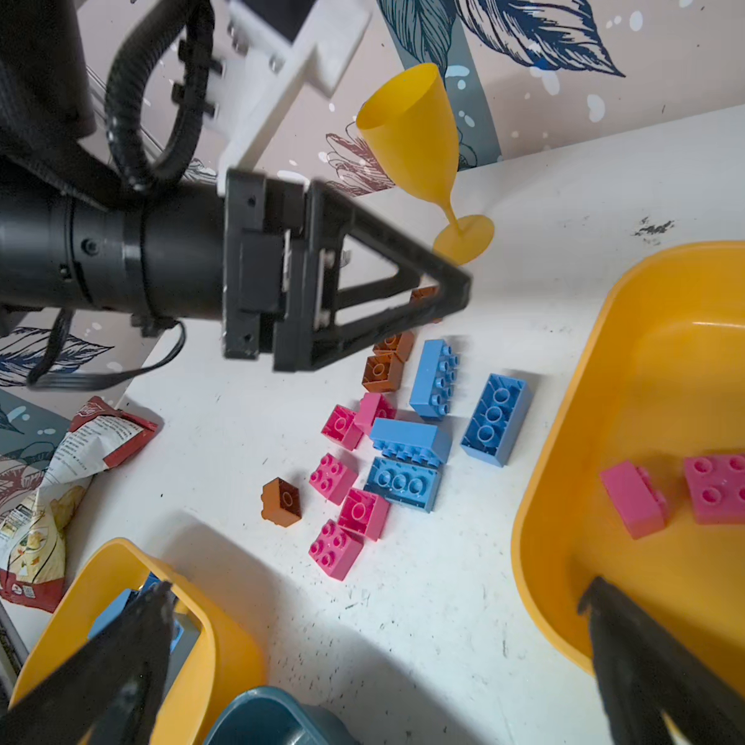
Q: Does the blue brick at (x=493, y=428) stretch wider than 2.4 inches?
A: No.
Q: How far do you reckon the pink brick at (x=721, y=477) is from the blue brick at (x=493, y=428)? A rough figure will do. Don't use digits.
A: Five inches.
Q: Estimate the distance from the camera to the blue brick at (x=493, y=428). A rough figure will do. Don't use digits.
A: Thirteen inches.
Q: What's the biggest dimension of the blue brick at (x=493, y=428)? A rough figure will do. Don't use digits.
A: Three inches.
